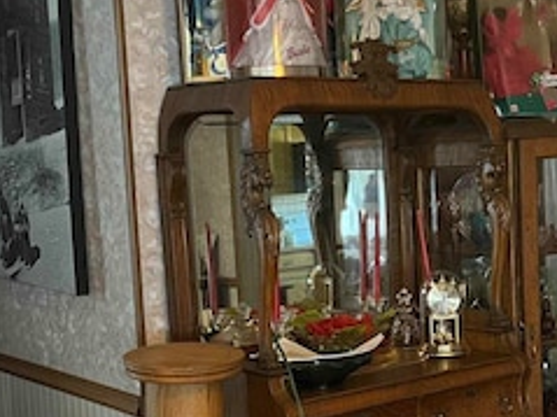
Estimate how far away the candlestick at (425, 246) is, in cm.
310.9
